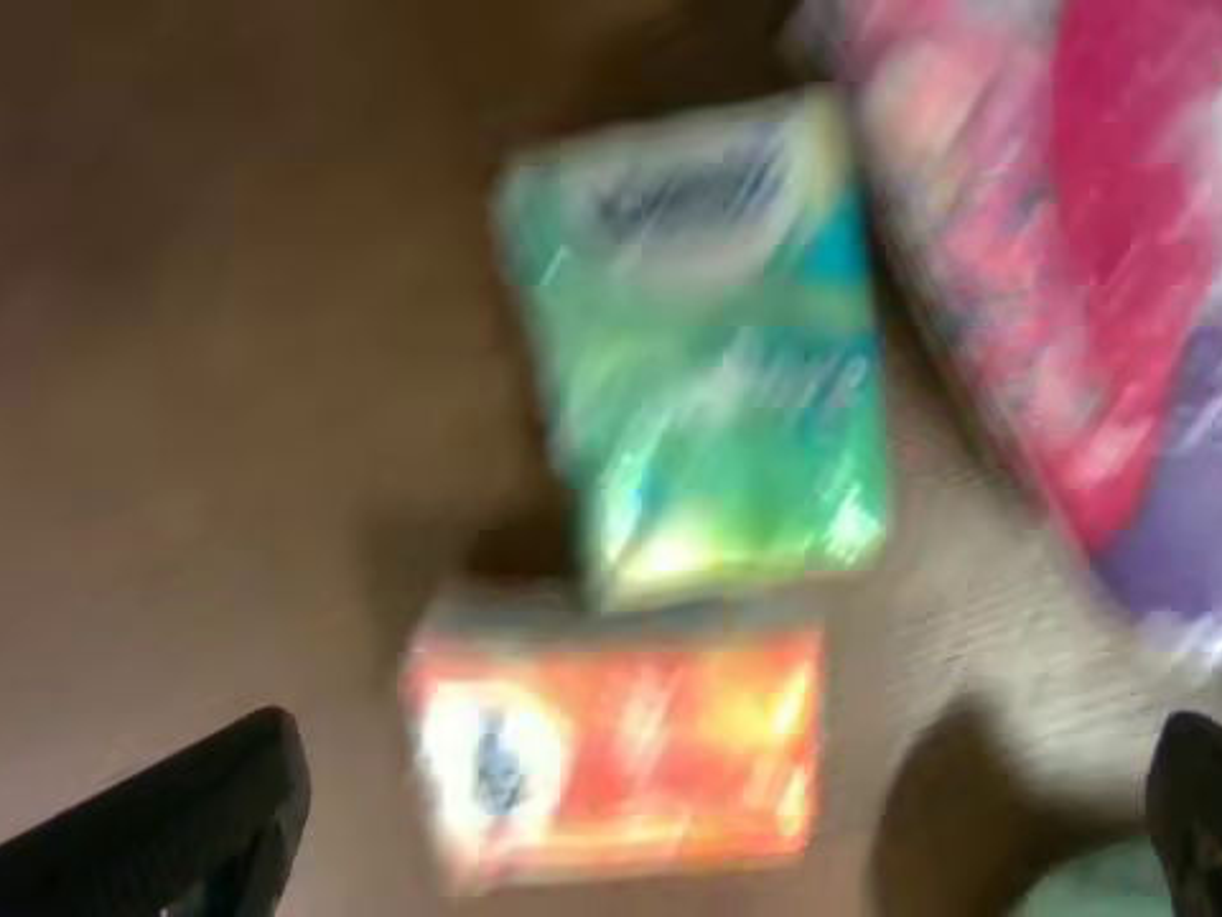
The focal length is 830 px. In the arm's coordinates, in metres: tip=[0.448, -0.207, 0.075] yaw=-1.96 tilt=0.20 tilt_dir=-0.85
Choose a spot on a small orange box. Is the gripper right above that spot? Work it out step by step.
Small orange box: pixel (617, 727)
Where the gripper would land: (690, 582)
Error right in the picture: about -0.014 m
Error up in the picture: about -0.029 m
Picture right, in the arm's axes = (cos(yaw), sin(yaw)) = (cos(-1.96), sin(-1.96)) = (-0.379, -0.925)
Picture up, in the arm's axes = (-sin(yaw), cos(yaw)) = (0.925, -0.379)
Move = error right * picture right + error up * picture up = -0.014 * (-0.379, -0.925) + (-0.029) * (0.925, -0.379) = (-0.022, 0.024) m
Target = tip + move = (0.448, -0.207) + (-0.022, 0.024) = (0.426, -0.183) m
Length of the move = sqrt((-0.022)^2 + 0.024^2) = 0.033 m
Lined up (within 0.02 m)? 0.033 >= 0.02, so no
